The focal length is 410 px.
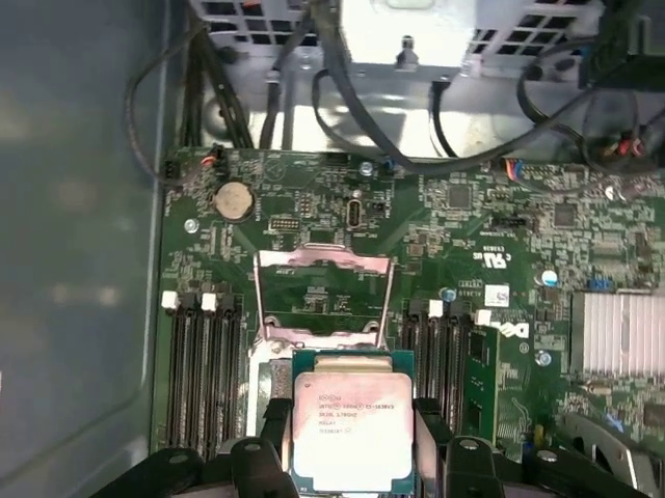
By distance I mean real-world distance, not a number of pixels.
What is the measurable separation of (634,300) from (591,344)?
33 mm

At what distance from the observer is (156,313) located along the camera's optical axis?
0.226 m

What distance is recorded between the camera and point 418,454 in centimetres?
13.8

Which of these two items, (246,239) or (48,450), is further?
(246,239)

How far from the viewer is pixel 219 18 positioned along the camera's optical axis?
213 mm

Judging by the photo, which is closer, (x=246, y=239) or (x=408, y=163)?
(x=408, y=163)

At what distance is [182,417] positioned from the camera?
22.2 cm

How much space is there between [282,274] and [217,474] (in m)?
0.131

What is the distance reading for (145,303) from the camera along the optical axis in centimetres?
21.9

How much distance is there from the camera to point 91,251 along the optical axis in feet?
0.551

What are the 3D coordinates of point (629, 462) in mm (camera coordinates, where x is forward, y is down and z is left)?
(155, 79, -113)

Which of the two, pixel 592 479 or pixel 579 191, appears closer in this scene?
pixel 592 479

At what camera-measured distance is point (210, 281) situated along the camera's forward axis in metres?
0.226

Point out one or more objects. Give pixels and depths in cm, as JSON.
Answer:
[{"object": "cover", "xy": [324, 297], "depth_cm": 22.5}]

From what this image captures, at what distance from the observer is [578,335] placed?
215 mm

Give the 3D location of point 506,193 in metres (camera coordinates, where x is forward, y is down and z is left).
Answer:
(0.226, -0.033, -0.097)

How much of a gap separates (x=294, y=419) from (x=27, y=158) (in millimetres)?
124

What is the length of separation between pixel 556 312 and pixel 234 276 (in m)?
0.176
